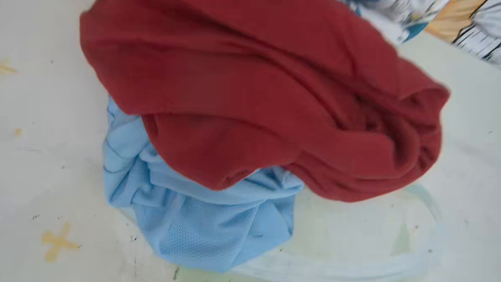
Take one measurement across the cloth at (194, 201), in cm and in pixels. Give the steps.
Real size ≈ 13.4 cm
Edges: (103, 164), (286, 240)
Size in the image = √((286 − 103)² + (240 − 164)²) = 198 px
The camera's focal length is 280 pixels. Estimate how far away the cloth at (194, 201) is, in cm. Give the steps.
Depth = focal length × real size / size in the image = 280 × 13.4 / 198 = 18.9 cm
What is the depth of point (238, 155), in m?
0.127
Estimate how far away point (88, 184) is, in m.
0.202
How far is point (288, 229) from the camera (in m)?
0.208
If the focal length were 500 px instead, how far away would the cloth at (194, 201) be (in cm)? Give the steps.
Depth = focal length × real size / size in the image = 500 × 13.4 / 198 = 33.8 cm
